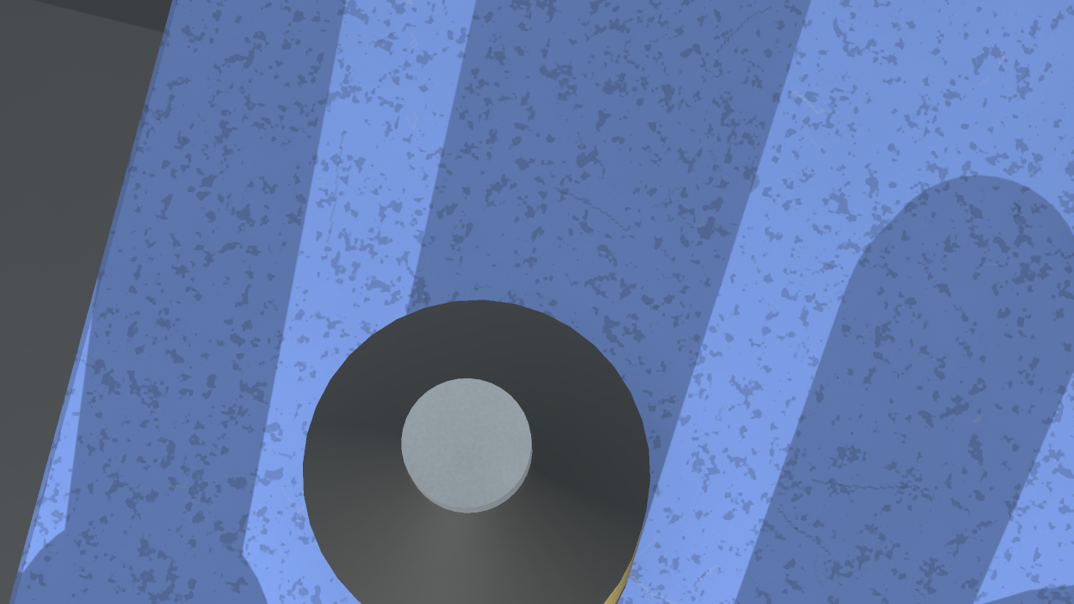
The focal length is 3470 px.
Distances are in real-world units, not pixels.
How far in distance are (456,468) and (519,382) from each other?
0.046m

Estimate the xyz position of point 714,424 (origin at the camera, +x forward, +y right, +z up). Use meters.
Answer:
(1.113, 0.057, -0.039)

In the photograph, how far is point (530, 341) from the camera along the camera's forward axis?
2.833 ft

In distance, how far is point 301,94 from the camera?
1.129 metres

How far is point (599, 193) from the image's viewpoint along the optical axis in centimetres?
112.3

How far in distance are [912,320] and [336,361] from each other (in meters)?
0.185

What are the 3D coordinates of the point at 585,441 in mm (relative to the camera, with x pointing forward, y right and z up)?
(849, 12, -34)

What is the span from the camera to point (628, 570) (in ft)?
3.222

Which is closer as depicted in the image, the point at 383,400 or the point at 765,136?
the point at 383,400

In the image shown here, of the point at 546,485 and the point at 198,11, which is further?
the point at 198,11

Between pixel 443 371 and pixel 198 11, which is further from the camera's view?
pixel 198 11

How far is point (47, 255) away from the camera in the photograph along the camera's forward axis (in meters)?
1.845

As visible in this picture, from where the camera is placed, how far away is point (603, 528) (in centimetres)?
86.0

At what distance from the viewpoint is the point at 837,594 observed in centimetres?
110.5

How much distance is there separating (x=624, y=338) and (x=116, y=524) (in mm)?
173

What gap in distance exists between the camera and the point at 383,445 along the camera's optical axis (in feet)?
2.744

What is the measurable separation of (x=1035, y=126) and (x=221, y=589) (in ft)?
0.990

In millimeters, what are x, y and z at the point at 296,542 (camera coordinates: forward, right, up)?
(1109, -77, -77)

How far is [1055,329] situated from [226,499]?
0.271m

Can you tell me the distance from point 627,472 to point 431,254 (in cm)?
26.7

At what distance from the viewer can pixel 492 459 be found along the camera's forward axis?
80.0 cm
